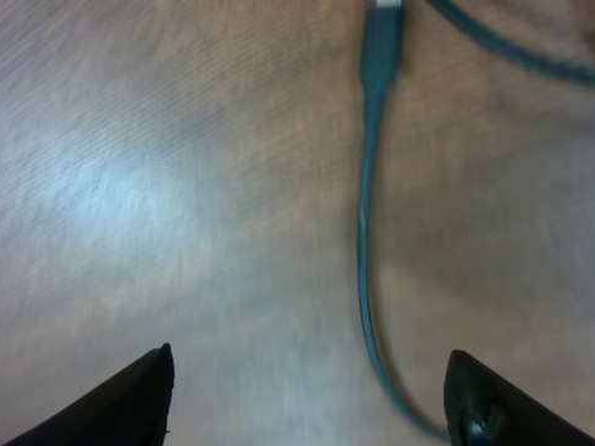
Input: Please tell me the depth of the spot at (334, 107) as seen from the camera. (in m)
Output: About 0.137 m
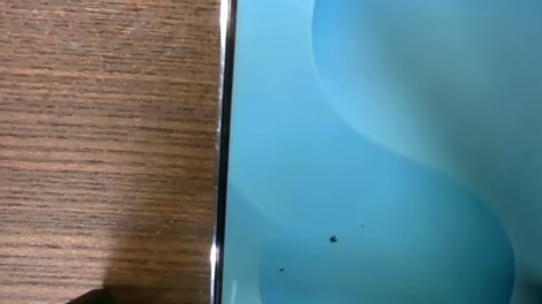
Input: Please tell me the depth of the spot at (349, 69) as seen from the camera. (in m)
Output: About 0.076 m
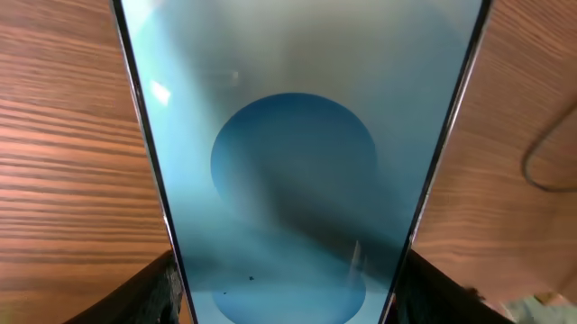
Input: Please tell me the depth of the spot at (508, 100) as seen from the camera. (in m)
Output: About 0.264 m
